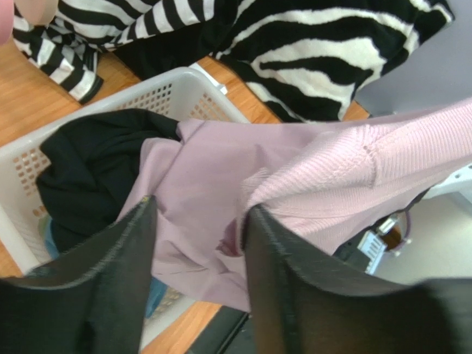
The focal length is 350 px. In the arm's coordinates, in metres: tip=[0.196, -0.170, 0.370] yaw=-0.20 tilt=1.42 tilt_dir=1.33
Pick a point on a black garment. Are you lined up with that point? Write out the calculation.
Black garment: pixel (93, 162)
Going straight down, the gripper lands at: (117, 316)
Offset right in the image ≈ -0.060 m
Offset up in the image ≈ 0.153 m
Image right, in the arm's axes = (cos(yaw), sin(yaw)) = (cos(-0.20), sin(-0.20)) = (0.980, -0.199)
Image up, in the arm's axes = (-sin(yaw), cos(yaw)) = (0.199, 0.980)
Move = offset right × image right + offset up × image up = -0.060 × (0.980, -0.199) + 0.153 × (0.199, 0.980) = (-0.028, 0.162) m
New position = tip + move = (0.196, -0.170) + (-0.028, 0.162) = (0.168, -0.008) m
Distance to move = √((-0.028)² + 0.162²) = 0.164 m
Lined up (within 0.02 m)? 0.164 ≥ 0.02, so no
